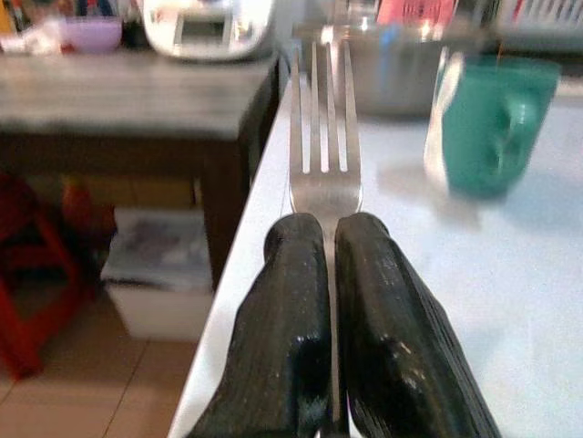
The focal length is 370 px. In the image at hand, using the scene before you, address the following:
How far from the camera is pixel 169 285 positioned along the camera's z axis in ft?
2.947

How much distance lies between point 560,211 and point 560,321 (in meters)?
0.138

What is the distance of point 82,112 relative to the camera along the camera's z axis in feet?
1.563

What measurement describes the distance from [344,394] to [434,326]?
0.075 feet

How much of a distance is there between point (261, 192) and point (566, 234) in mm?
222

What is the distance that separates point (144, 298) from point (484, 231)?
87.1 centimetres

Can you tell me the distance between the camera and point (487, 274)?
21.6 centimetres

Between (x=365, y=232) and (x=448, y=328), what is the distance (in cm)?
2.6

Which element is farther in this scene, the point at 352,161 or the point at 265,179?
the point at 265,179

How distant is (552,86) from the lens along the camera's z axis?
24.0 centimetres

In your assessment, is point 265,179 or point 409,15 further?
point 409,15

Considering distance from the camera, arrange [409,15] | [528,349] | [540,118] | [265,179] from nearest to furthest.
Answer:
[528,349] < [540,118] < [265,179] < [409,15]

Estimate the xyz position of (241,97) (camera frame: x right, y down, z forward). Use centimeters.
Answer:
(-7.3, -17.9, 56.7)

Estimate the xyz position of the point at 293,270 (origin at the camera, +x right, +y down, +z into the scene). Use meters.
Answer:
(0.001, 0.010, 0.068)

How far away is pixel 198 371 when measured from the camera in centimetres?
16.6

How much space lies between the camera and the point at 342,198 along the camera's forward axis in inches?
4.66

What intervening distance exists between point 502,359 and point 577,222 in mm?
172

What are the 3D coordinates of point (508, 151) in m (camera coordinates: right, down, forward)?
(0.152, -0.044, 0.256)

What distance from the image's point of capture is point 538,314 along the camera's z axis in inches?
7.47

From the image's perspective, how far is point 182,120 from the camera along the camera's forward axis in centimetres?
46.8

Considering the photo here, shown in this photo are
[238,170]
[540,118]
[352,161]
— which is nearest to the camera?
[352,161]

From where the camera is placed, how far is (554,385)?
0.155 meters
